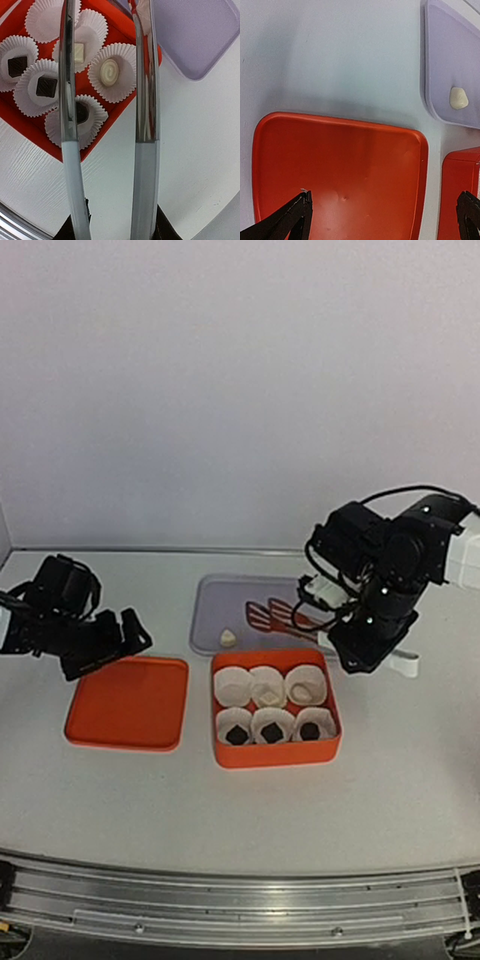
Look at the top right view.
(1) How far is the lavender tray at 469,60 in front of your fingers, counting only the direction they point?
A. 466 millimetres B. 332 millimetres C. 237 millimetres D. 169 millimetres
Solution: C
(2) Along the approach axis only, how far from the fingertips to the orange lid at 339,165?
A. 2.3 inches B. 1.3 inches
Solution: A
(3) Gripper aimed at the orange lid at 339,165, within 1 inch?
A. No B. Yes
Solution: A
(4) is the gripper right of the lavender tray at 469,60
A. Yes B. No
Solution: B
